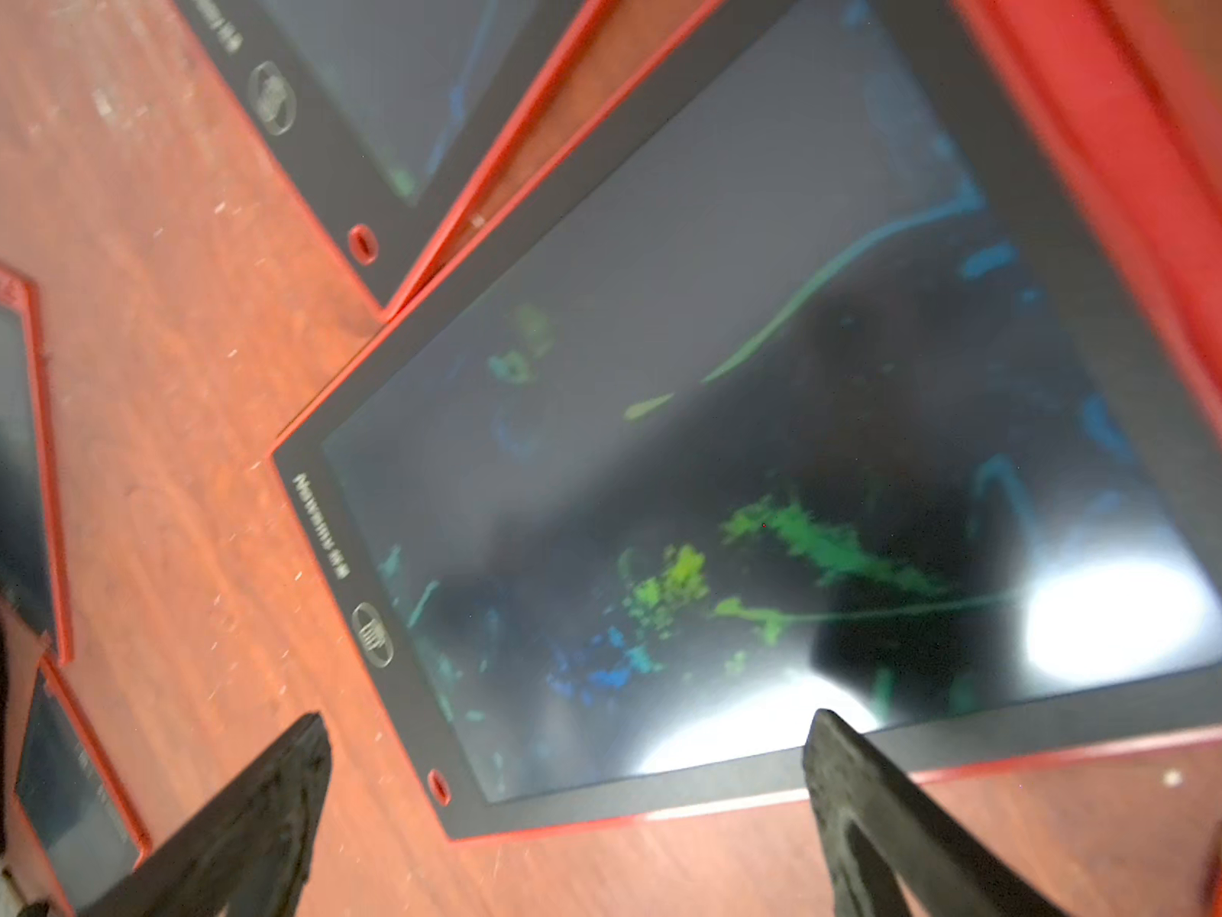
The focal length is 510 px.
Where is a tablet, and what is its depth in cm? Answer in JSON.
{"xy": [780, 444], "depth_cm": 10.4}
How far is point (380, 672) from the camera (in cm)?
17.8
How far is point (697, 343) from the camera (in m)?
0.109
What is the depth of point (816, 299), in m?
0.097
